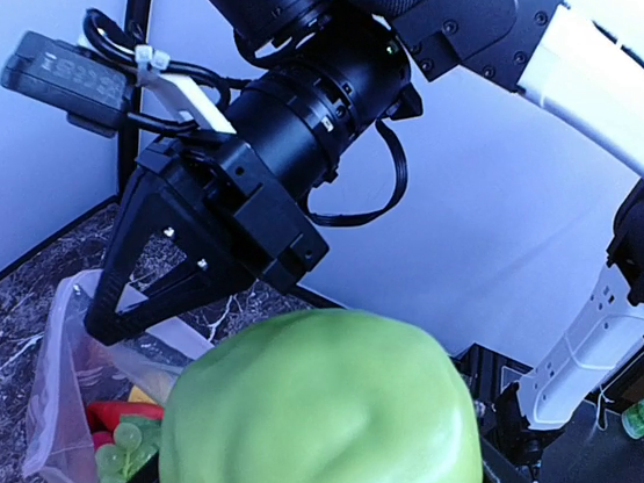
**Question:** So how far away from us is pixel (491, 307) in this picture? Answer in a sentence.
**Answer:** Pixel (491, 307) has a depth from the camera of 23.8 in.

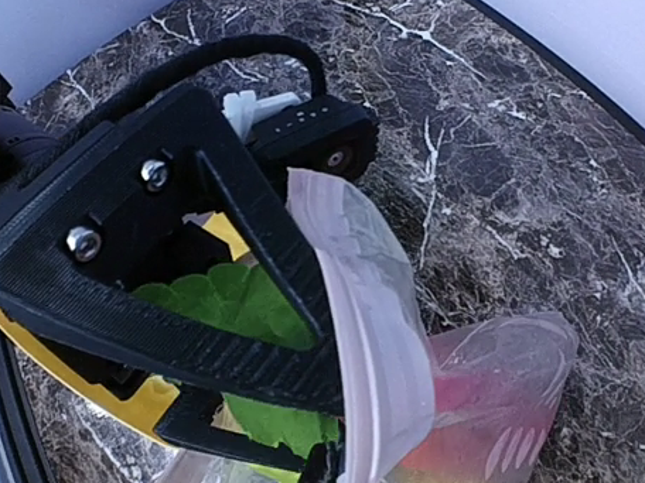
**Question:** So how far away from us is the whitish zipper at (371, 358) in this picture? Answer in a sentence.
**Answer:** The whitish zipper at (371, 358) has a depth from the camera of 3.4 in.

